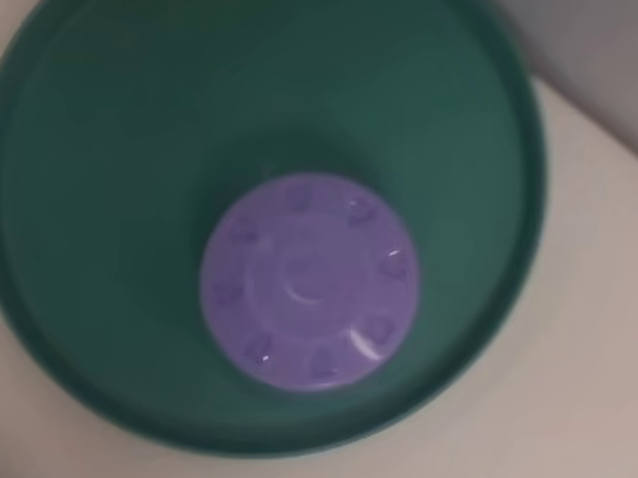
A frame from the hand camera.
Does the jar have a width larger than 10 centimeters? Reply YES or NO. NO
which way does the plate at x=102, y=122 need to move to get to the jar? left or right? right
The jar is the goal: which vertical direction on screen gets the plate at x=102, y=122 there? down
